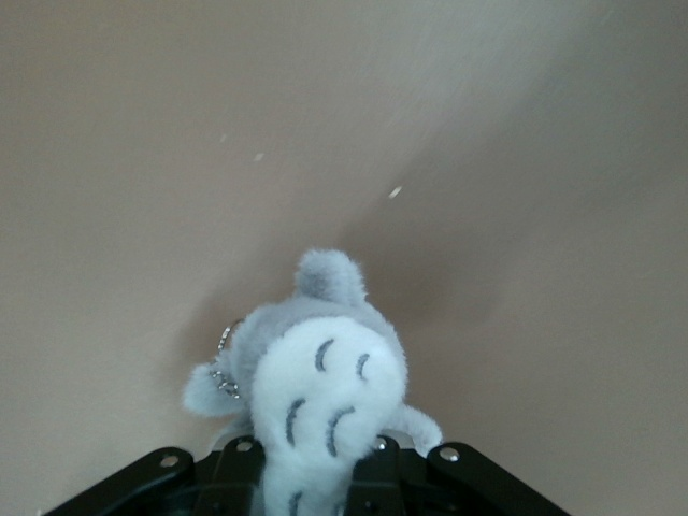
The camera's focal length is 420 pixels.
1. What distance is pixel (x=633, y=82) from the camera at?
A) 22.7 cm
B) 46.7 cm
A
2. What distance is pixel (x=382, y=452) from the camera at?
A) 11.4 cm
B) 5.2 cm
A
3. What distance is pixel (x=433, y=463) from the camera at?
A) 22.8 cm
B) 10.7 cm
B
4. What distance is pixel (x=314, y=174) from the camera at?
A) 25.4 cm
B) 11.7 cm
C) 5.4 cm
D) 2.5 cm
A
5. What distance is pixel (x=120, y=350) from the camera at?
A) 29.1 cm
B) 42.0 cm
A
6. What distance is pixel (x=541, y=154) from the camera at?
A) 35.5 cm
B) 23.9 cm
B
